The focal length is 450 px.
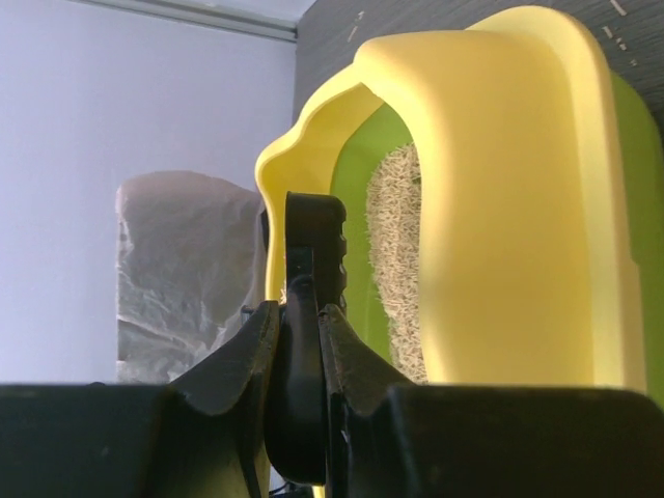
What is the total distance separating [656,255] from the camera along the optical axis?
19.3 centimetres

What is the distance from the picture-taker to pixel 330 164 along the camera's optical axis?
15.85 inches

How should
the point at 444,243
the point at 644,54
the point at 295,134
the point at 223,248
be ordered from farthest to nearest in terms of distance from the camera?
the point at 223,248 > the point at 295,134 > the point at 644,54 > the point at 444,243

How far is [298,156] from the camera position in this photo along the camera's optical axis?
0.358 metres

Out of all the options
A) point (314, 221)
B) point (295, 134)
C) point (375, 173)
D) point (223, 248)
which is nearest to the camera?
point (314, 221)

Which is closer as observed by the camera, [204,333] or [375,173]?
[204,333]

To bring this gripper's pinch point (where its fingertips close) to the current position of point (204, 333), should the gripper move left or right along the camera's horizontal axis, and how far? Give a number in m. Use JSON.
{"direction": "left", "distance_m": 0.094}

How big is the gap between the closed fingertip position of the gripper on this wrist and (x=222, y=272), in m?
0.244

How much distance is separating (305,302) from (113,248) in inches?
29.14

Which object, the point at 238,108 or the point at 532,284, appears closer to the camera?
the point at 532,284

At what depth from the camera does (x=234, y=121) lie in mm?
842

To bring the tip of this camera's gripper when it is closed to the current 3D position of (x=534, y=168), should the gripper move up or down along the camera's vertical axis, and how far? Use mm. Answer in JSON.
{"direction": "up", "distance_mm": 51}

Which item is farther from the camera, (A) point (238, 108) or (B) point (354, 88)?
(A) point (238, 108)

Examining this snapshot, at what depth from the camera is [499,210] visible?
17.3 cm

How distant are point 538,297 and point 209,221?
0.300 metres

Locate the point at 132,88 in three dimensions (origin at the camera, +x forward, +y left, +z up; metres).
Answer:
(0.763, 0.349, 0.280)

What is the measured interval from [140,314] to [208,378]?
0.313m

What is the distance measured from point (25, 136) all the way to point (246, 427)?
83.7 cm

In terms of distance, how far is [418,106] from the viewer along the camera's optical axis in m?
0.175

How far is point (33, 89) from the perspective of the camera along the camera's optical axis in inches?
27.73

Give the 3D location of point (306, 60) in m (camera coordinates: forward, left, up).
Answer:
(0.733, 0.042, 0.307)

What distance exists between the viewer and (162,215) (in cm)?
38.8

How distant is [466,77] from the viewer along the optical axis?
0.588ft

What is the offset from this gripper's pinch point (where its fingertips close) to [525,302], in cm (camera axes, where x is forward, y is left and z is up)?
(2.3, -8.4, 0.0)

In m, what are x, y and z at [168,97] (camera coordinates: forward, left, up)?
(0.789, 0.293, 0.272)

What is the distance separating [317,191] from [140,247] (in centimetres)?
16.1

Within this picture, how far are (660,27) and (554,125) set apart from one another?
112mm
